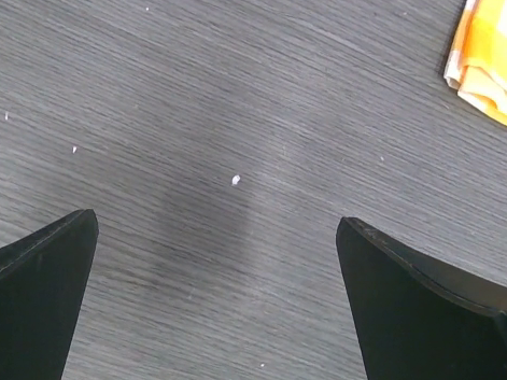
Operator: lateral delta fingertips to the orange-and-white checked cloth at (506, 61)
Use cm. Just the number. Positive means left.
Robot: -15.9
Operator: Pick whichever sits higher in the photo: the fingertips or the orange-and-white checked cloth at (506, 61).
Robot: the orange-and-white checked cloth at (506, 61)
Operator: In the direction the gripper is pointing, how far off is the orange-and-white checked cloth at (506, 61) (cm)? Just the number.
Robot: 11.5
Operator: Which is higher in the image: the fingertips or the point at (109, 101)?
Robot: the point at (109, 101)
